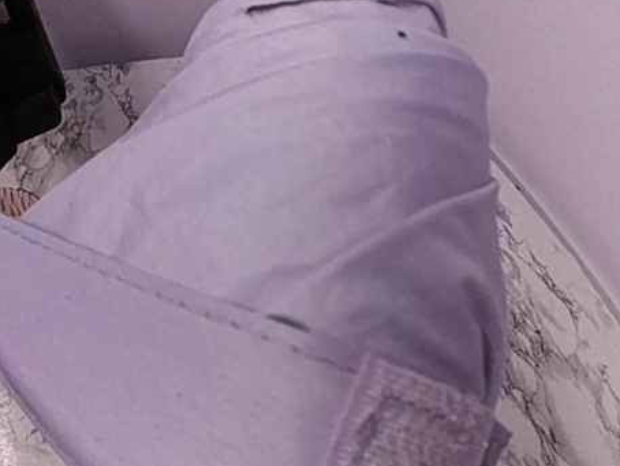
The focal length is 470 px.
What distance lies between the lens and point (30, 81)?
0.558 feet

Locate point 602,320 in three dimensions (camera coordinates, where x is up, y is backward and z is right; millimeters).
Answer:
(-97, -471, 343)

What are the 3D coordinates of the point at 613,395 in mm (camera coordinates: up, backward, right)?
(-165, -400, 319)

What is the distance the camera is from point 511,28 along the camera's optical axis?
612 mm

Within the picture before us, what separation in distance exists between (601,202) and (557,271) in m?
0.116

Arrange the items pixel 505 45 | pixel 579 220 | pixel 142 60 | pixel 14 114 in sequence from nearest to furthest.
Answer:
pixel 14 114
pixel 579 220
pixel 505 45
pixel 142 60

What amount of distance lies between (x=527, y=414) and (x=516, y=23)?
536 millimetres

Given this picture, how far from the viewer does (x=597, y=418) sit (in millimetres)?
378

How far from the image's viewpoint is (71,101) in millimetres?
563

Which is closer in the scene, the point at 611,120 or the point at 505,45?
the point at 611,120

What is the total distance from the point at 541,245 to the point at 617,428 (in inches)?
9.56

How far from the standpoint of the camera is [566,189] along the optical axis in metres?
0.575

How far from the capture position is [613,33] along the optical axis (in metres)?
0.460

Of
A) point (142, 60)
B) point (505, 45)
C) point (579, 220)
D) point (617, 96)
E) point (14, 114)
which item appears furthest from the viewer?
point (142, 60)

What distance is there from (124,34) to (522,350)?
0.694m

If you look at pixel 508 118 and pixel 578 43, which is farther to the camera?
pixel 508 118

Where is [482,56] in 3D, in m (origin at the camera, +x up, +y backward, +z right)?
(0.281, -0.677, 0.271)

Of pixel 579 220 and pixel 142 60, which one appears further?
pixel 142 60

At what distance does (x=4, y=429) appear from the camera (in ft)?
0.911

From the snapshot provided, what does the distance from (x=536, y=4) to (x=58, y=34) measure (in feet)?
2.279

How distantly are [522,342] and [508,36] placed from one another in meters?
0.454

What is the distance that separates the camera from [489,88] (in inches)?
26.65

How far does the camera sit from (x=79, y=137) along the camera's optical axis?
1.688 ft
